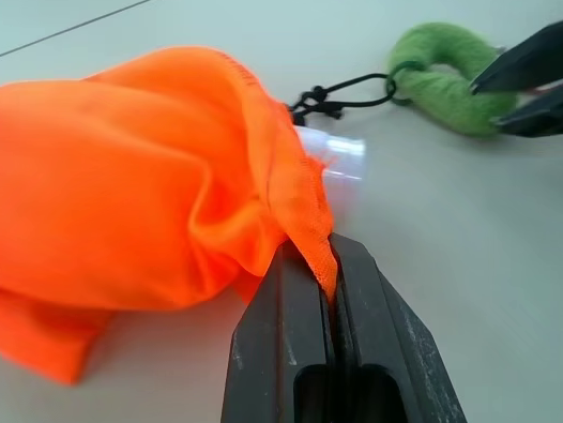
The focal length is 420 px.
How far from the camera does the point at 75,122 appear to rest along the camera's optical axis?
0.415 ft

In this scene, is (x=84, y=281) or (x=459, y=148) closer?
(x=84, y=281)

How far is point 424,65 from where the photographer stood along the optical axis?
0.702 feet

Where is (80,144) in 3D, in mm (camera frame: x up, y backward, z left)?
(20, -123, 59)

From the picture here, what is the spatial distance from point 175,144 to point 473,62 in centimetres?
16.9

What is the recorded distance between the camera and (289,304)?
2.70 inches

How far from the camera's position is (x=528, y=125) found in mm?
173

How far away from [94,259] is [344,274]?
8.0 cm

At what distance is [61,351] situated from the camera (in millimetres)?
120

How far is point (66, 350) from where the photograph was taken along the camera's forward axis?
0.121 m

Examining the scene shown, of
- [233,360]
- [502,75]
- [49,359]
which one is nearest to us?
[233,360]

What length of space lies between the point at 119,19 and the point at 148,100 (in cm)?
14.3

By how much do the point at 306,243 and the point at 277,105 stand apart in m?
0.049

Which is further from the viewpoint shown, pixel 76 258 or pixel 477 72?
pixel 477 72

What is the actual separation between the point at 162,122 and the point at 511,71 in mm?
154

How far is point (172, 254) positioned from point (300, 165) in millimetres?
48

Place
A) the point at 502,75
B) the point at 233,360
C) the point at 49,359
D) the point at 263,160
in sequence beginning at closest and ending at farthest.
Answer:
the point at 233,360 < the point at 263,160 < the point at 49,359 < the point at 502,75

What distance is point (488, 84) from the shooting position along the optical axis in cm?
19.0

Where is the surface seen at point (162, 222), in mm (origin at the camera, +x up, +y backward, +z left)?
(-3, -118, 33)

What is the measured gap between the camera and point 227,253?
4.19 inches

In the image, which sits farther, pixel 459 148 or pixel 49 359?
pixel 459 148

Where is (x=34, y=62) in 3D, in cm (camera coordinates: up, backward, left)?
(7.5, -21.0, 12.4)

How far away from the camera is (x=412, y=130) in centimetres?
20.4
